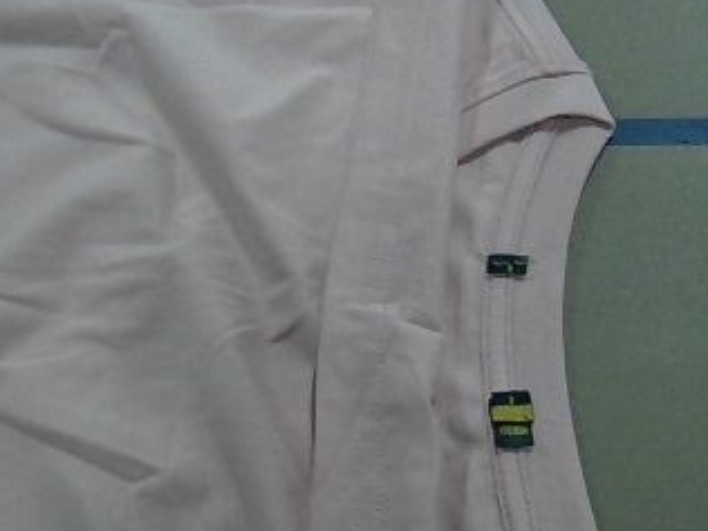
**Question:** what depth is the surface at column 420, row 319 at
(Unit: millimeters)
**Answer:** 313 mm

**Question:** Find the distance between the surface at column 164, row 245 and the surface at column 420, row 319. (Unit: millimeters)
**Answer:** 90 mm

**Question:** Estimate the camera's range to the surface at column 140, row 144. (Unit: millimeters)
**Answer:** 364 mm

**Question:** What's the range from the camera to the surface at column 511, row 296 (millimeters)?
**Answer:** 312 mm

**Question:** Please compute the straight-line distance between the surface at column 140, row 144 and the surface at column 77, row 265. (Unit: millimeters)
**Answer:** 48 mm

